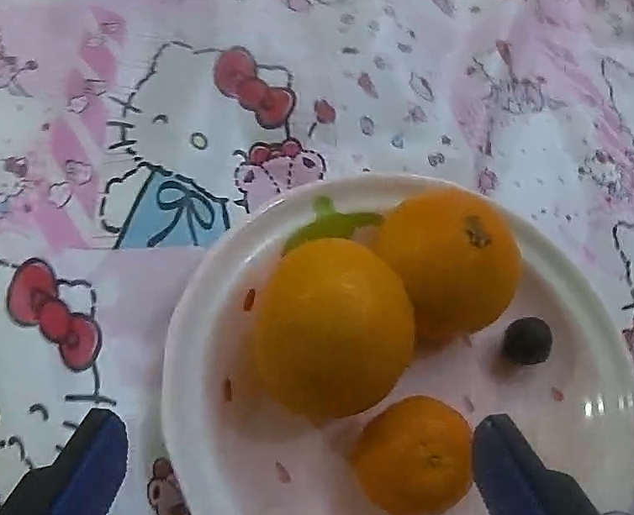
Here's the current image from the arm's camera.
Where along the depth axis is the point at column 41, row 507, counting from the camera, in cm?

about 7.0 centimeters

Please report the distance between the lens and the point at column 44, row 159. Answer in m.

about 0.211 meters

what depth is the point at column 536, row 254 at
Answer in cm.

about 23.3 centimeters

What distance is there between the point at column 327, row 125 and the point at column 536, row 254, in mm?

about 121 millimeters

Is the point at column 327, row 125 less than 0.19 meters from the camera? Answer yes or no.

no

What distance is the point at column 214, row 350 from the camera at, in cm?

about 18.8 centimeters

